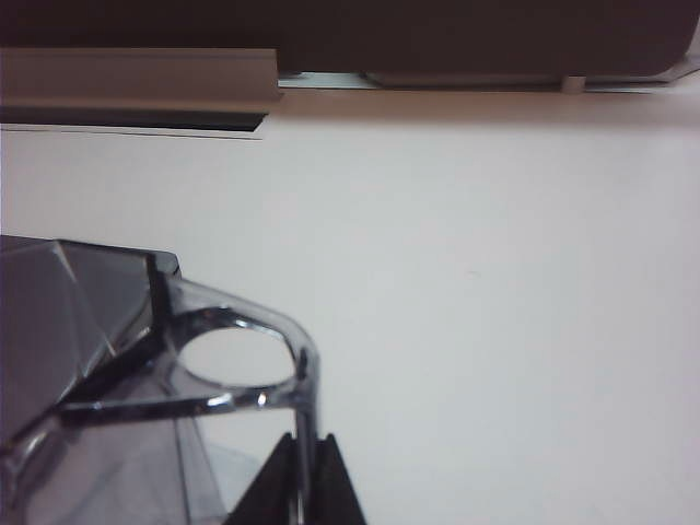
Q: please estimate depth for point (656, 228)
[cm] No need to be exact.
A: I'd say 33 cm.
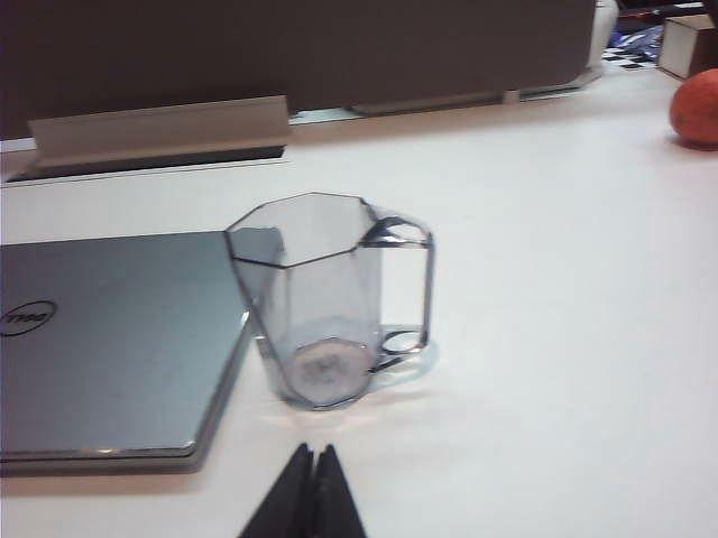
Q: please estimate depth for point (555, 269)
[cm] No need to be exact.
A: I'd say 38 cm.
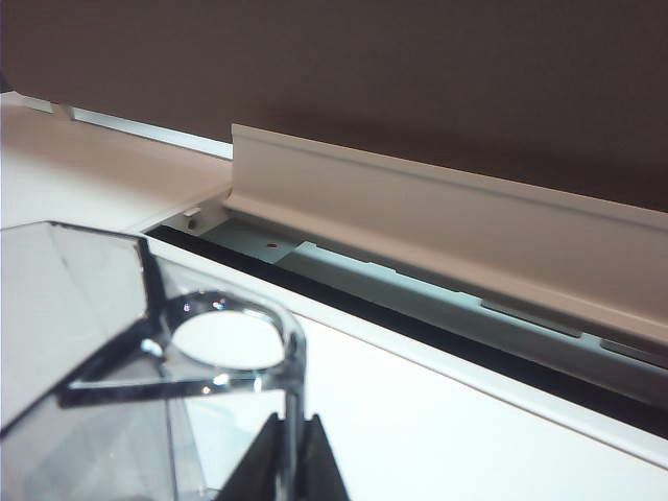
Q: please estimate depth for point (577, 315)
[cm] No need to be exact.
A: I'd say 26 cm.
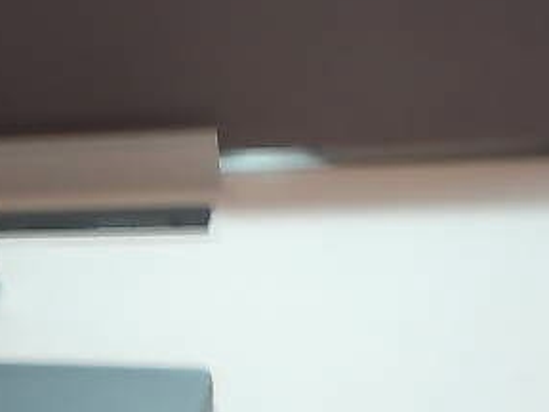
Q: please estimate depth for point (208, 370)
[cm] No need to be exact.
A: I'd say 49 cm.
